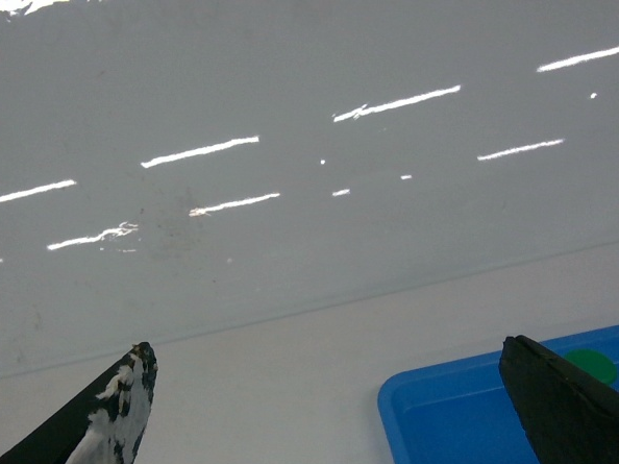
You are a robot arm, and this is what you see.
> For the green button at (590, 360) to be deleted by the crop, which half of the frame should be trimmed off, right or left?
right
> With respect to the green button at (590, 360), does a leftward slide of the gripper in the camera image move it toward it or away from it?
away from it
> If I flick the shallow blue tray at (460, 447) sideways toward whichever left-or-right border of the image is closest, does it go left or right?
right
